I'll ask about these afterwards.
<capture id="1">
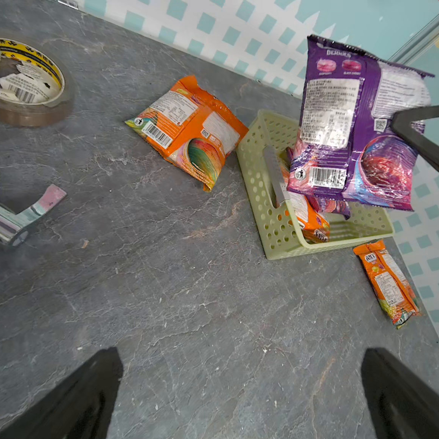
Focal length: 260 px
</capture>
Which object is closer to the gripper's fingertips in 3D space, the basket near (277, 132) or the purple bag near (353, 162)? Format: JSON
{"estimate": "purple bag"}
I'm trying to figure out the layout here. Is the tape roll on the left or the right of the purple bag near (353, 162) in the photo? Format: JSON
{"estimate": "left"}
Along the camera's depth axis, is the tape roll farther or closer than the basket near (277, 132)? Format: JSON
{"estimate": "closer"}
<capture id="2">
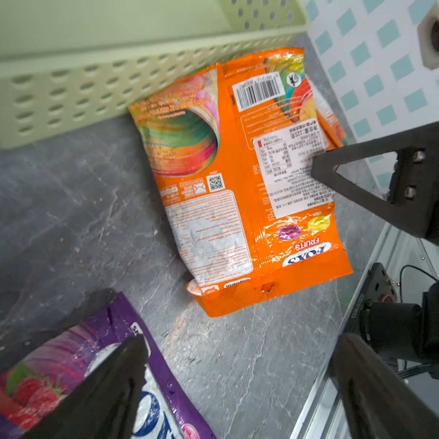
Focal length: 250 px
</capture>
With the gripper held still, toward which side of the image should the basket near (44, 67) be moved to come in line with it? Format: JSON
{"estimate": "right"}
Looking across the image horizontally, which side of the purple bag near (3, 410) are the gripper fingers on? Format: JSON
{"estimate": "right"}
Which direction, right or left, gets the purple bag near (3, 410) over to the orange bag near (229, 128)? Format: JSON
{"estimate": "right"}
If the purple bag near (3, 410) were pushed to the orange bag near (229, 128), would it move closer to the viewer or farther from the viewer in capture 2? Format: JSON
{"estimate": "farther"}
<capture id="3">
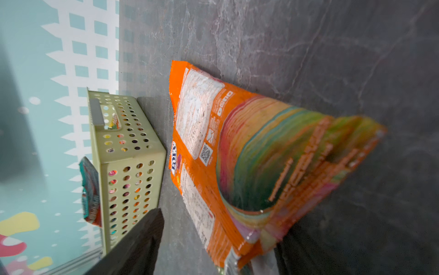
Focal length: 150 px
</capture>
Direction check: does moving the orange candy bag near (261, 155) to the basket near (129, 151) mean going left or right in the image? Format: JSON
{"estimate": "left"}
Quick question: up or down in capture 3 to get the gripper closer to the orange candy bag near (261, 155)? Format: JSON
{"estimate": "up"}
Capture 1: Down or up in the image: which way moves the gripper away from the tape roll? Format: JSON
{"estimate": "down"}
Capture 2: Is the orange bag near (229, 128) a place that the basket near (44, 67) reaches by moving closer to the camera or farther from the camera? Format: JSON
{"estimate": "farther"}
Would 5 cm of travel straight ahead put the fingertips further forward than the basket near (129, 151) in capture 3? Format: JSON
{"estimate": false}
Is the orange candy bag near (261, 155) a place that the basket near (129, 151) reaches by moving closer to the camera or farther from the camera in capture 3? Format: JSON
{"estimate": "closer"}
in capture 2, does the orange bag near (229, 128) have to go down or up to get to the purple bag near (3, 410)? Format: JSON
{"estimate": "down"}
